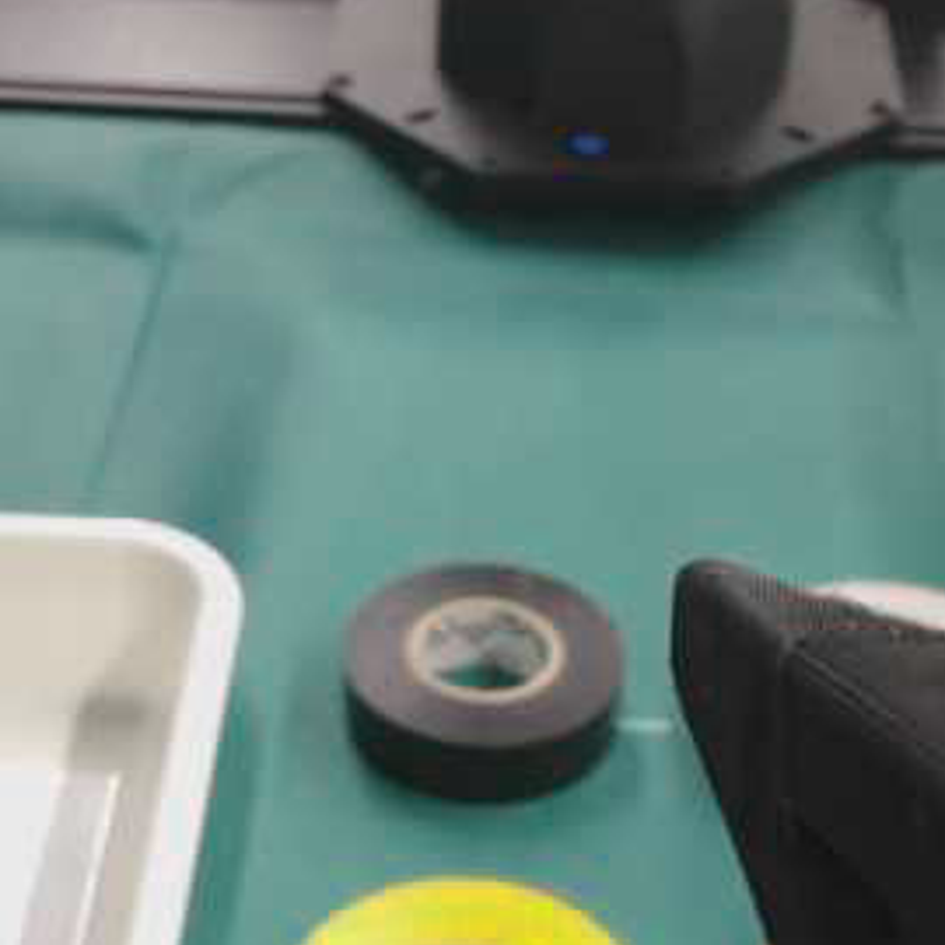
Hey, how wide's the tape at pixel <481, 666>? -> 64 millimeters
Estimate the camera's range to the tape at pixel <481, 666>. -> 555 millimeters
